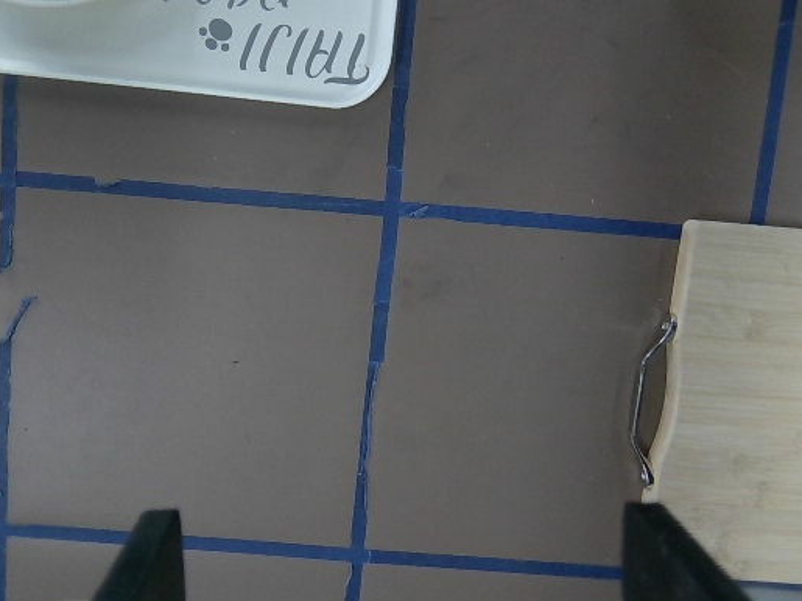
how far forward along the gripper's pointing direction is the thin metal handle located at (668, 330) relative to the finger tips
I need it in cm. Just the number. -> 30.8
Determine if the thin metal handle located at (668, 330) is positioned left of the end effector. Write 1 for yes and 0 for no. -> 0
